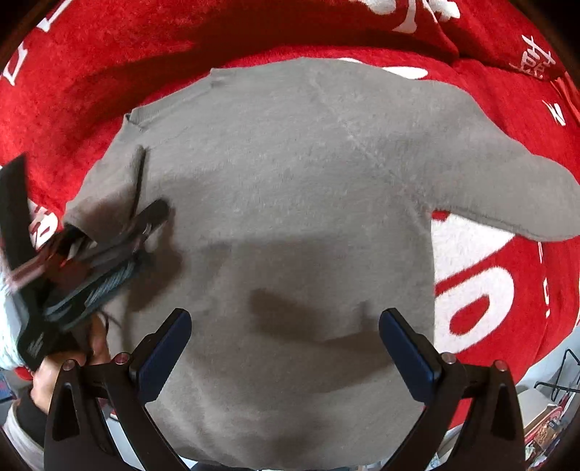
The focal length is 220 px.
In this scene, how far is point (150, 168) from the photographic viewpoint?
0.19 meters

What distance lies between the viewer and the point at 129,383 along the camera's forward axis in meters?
0.05

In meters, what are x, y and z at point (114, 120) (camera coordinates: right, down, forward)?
(-0.252, -0.187, 0.216)

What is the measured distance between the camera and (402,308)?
12.6 centimetres

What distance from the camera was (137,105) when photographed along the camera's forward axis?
212 millimetres

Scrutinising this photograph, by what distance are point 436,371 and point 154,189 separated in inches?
9.50

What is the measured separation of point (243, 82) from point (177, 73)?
0.10 m

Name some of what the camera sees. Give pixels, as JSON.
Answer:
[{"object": "red blanket", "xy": [91, 65]}, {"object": "small grey knit sweater", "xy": [290, 203]}]

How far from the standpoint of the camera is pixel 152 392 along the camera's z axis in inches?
2.44

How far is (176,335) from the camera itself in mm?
93

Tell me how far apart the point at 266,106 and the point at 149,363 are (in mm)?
201

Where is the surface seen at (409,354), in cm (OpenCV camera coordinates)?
(5.3, 4.6, 7.5)

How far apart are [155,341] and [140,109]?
27.0 centimetres

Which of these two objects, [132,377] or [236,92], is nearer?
[132,377]

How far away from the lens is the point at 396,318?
0.09 m

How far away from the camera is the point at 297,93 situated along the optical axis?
0.16 meters

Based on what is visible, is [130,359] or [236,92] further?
[236,92]
